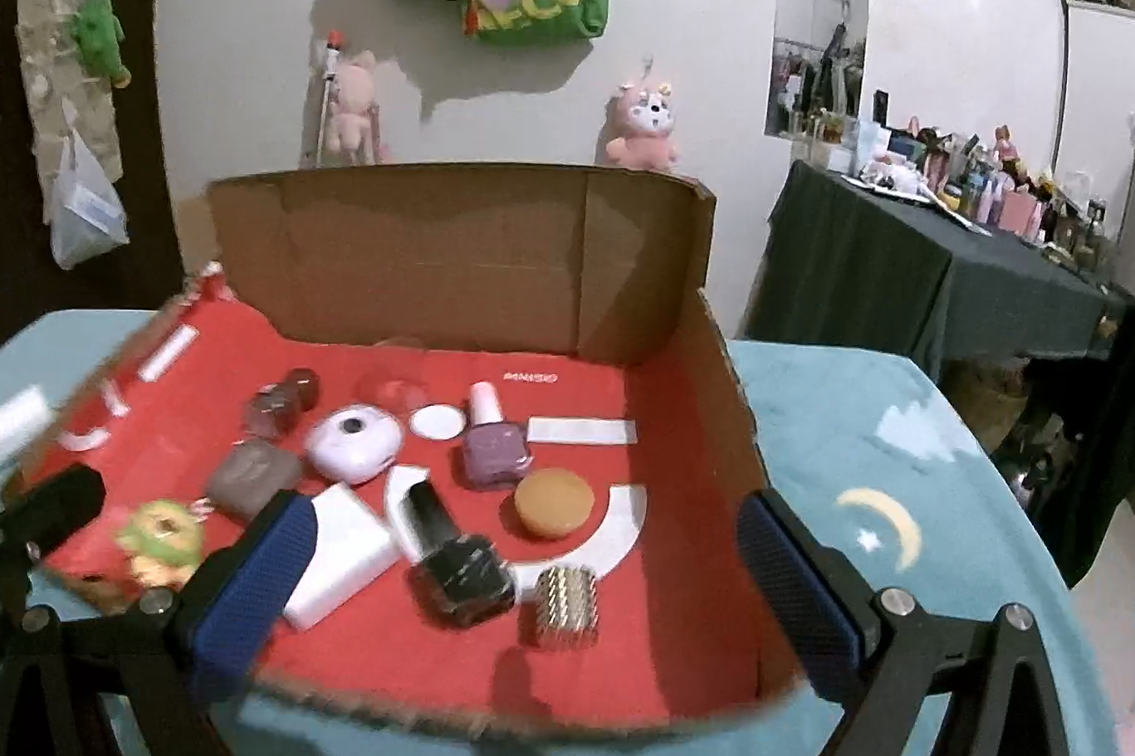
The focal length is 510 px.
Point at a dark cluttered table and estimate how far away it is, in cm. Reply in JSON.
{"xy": [938, 269], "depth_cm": 62.8}
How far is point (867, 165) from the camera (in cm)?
100.3
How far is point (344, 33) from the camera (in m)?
1.057
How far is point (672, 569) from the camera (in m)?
0.213
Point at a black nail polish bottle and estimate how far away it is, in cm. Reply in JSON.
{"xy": [453, 557], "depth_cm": 20.0}
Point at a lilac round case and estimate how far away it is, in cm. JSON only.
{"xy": [354, 445], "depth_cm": 24.8}
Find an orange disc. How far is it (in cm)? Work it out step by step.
Position in the image: (554, 500)
Endpoints: (521, 524), (586, 479)
Size in the image = sqrt((586 - 521)^2 + (524 - 479)^2) = 79 px
True size: about 3.8 cm
Distance = focal length * true size / size in the image = 510 * 3.8 / 79 = 24.5 cm
